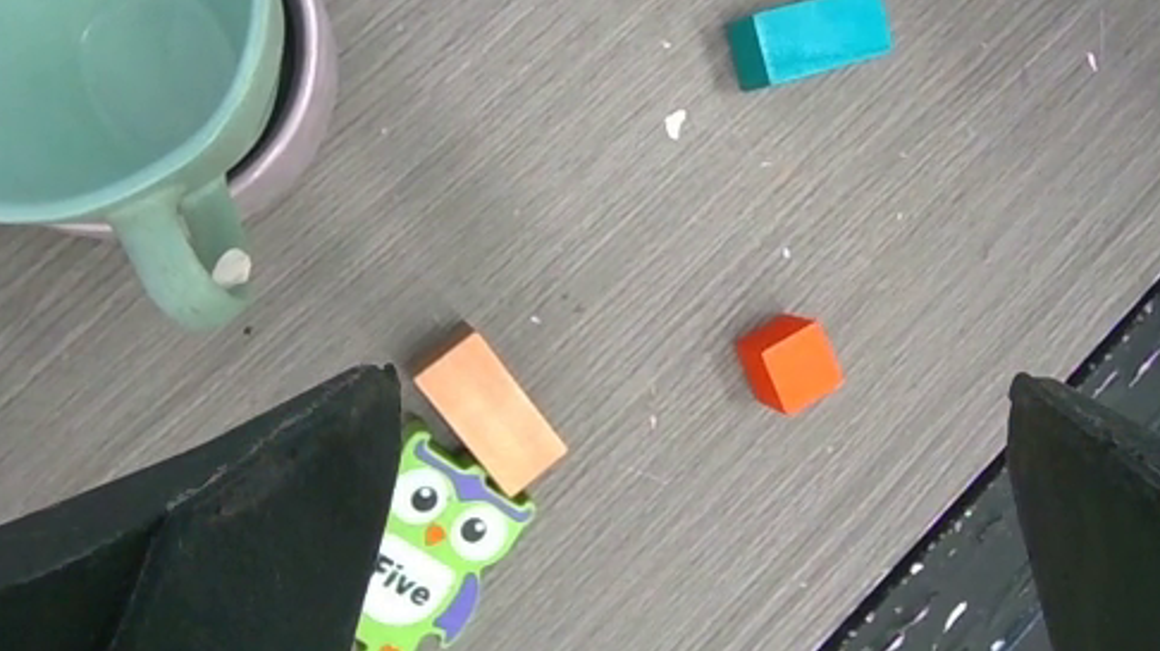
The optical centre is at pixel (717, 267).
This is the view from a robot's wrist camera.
**In cm, what is the displacement from the camera's optical center to the pale green mug? Use the axes x right, y forward, z up.**
[-15.4, 22.8, 5.9]

